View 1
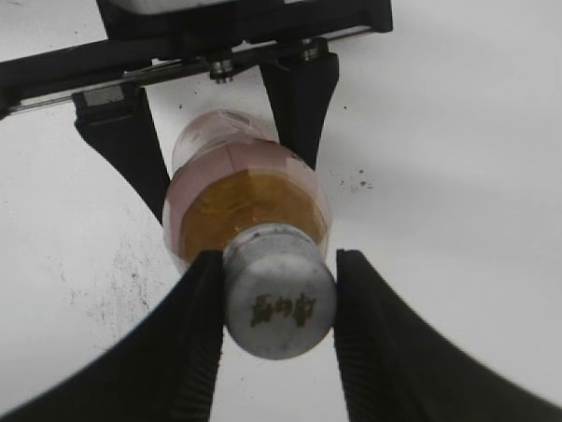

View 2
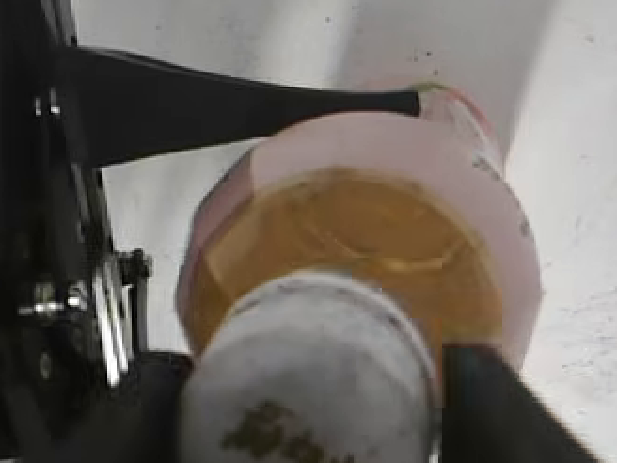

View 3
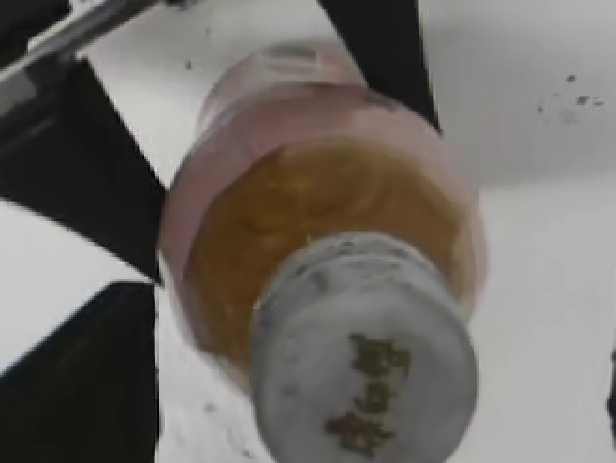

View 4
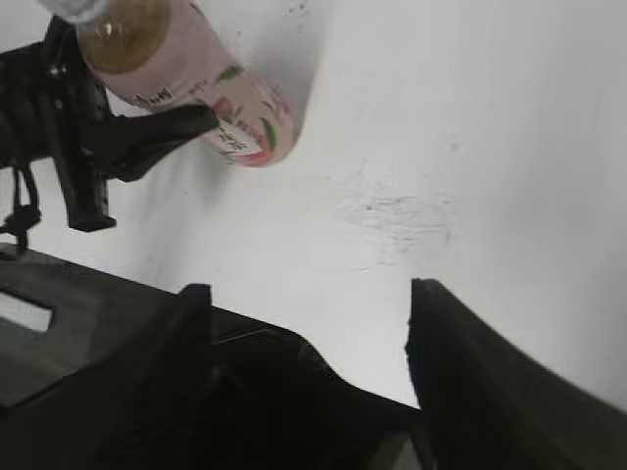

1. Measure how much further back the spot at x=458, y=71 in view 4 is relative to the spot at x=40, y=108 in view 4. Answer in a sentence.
Along the optical axis, the spot at x=458, y=71 in view 4 lies beyond the spot at x=40, y=108 in view 4 by 0.083 metres.
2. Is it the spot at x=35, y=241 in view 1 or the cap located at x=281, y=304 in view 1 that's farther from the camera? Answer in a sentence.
Of the pair the spot at x=35, y=241 in view 1 and the cap located at x=281, y=304 in view 1, the one farther out is the spot at x=35, y=241 in view 1.
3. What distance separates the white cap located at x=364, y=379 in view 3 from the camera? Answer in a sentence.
From where the picture was taken, the white cap located at x=364, y=379 in view 3 is about 0.122 metres away.
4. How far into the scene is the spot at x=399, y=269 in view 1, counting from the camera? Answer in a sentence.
The spot at x=399, y=269 in view 1 is at a depth of 0.374 metres.
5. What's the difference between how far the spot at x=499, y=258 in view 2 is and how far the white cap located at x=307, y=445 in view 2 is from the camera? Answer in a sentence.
Relative to the white cap located at x=307, y=445 in view 2, the spot at x=499, y=258 in view 2 is further back by 0.041 metres.
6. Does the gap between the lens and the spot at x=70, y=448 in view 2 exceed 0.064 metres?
Yes.
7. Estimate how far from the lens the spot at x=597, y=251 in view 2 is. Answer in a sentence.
The photo places the spot at x=597, y=251 in view 2 at a depth of 0.313 metres.
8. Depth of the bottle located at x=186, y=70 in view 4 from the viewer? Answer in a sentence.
The bottle located at x=186, y=70 in view 4 has a depth from the camera of 0.246 metres.
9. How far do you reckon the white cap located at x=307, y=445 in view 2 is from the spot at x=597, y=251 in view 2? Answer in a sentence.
Measured in 3D, the distance from the white cap located at x=307, y=445 in view 2 to the spot at x=597, y=251 in view 2 is 0.231 metres.
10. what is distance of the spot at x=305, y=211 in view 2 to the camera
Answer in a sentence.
The distance between the lens and the spot at x=305, y=211 in view 2 is 0.146 metres.
